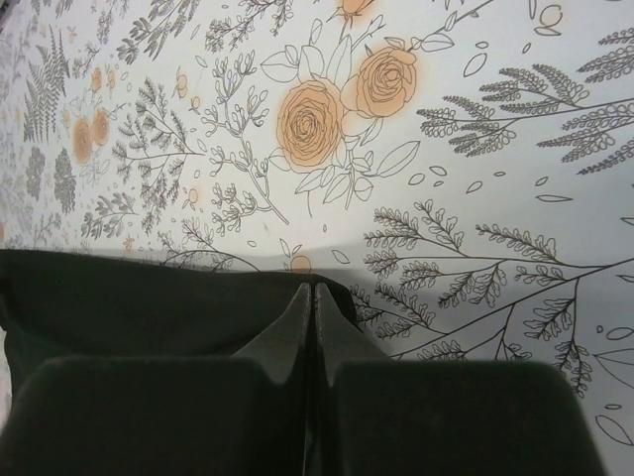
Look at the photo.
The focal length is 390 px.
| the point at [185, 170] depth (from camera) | 24.0 cm |
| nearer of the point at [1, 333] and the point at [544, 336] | the point at [544, 336] |
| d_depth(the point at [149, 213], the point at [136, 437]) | 24.2 cm |
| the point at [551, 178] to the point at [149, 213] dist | 24.5 cm |
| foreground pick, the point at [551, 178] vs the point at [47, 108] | the point at [551, 178] |
